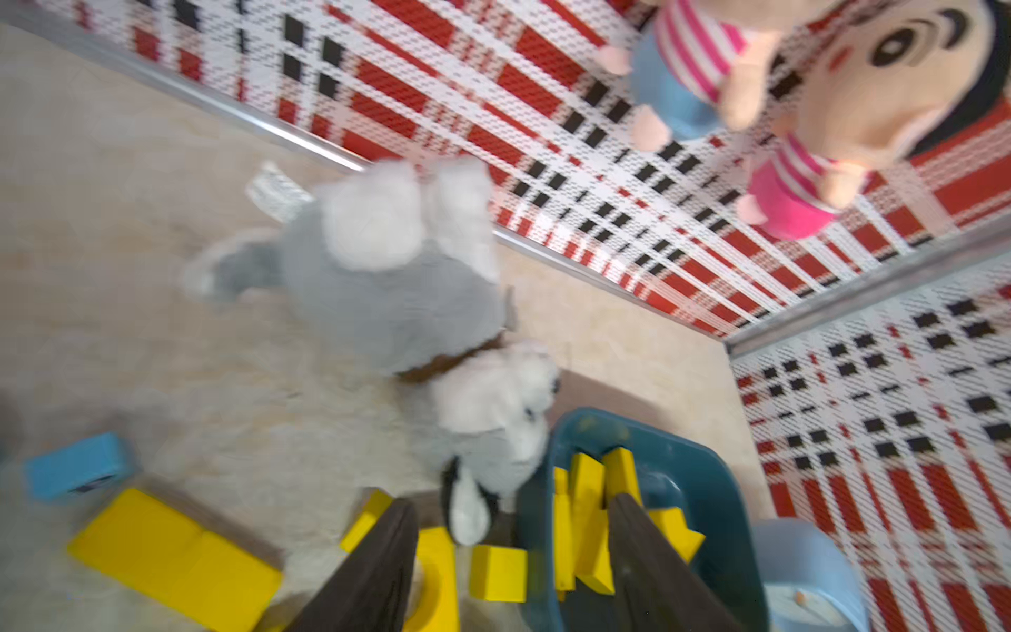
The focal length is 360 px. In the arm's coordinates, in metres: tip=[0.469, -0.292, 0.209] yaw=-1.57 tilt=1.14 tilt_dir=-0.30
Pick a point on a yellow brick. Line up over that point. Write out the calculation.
Yellow brick: at (496, 564)
Going straight down, the gripper lands at: (350, 544)
Gap right in the picture ≈ 0.093 m
Gap up in the picture ≈ -0.011 m
Picture right, in the arm's axes = (cos(yaw), sin(yaw)) = (cos(-1.57), sin(-1.57)) = (0.001, -1.000)
Picture up, in the arm's axes = (-sin(yaw), cos(yaw)) = (1.000, 0.001)
Move = gap right × picture right + gap up × picture up = 0.093 × (0.001, -1.000) + (-0.011) × (1.000, 0.001) = (-0.011, -0.093) m
Goal = tip + move = (0.469, -0.292) + (-0.011, -0.093) = (0.458, -0.385) m
Length of the move = √((-0.011)² + (-0.093)²) = 0.094 m
Already lined up (within 0.02 m)? 0.094 ≥ 0.02, so no
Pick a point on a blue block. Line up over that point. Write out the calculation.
Blue block: at (89, 464)
Going straight down, the gripper lands at: (350, 544)
Gap right in the picture ≈ -0.132 m
Gap up in the picture ≈ 0.028 m
Picture right, in the arm's axes = (cos(yaw), sin(yaw)) = (cos(-1.57), sin(-1.57)) = (0.001, -1.000)
Picture up, in the arm's axes = (-sin(yaw), cos(yaw)) = (1.000, 0.001)
Move = gap right × picture right + gap up × picture up = -0.132 × (0.001, -1.000) + 0.028 × (1.000, 0.001) = (0.028, 0.132) m
Goal = tip + move = (0.469, -0.292) + (0.028, 0.132) = (0.497, -0.160) m
Length of the move = √(0.028² + 0.132²) = 0.135 m
Already lined up (within 0.02 m)? 0.135 ≥ 0.02, so no
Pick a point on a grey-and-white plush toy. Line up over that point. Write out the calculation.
Grey-and-white plush toy: at (384, 264)
Going straight down, the gripper lands at: (350, 544)
Gap right in the picture ≈ -0.033 m (measured parallel to the ground, though from here the point appears right of the landing spot)
Gap up in the picture ≈ 0.133 m
Picture right, in the arm's axes = (cos(yaw), sin(yaw)) = (cos(-1.57), sin(-1.57)) = (0.001, -1.000)
Picture up, in the arm's axes = (-sin(yaw), cos(yaw)) = (1.000, 0.001)
Move = gap right × picture right + gap up × picture up = -0.033 × (0.001, -1.000) + 0.133 × (1.000, 0.001) = (0.133, 0.033) m
Goal = tip + move = (0.469, -0.292) + (0.133, 0.033) = (0.602, -0.259) m
Length of the move = √(0.133² + 0.033²) = 0.137 m
Already lined up (within 0.02 m)? 0.137 ≥ 0.02, so no
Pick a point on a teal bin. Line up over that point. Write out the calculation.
Teal bin: at (686, 479)
Going straight down, the gripper lands at: (350, 544)
Gap right in the picture ≈ 0.337 m
Gap up in the picture ≈ 0.063 m
Picture right, in the arm's axes = (cos(yaw), sin(yaw)) = (cos(-1.57), sin(-1.57)) = (0.001, -1.000)
Picture up, in the arm's axes = (-sin(yaw), cos(yaw)) = (1.000, 0.001)
Move = gap right × picture right + gap up × picture up = 0.337 × (0.001, -1.000) + 0.063 × (1.000, 0.001) = (0.063, -0.337) m
Goal = tip + move = (0.469, -0.292) + (0.063, -0.337) = (0.532, -0.629) m
Length of the move = √(0.063² + (-0.337)²) = 0.343 m
Already lined up (within 0.02 m)? 0.343 ≥ 0.02, so no
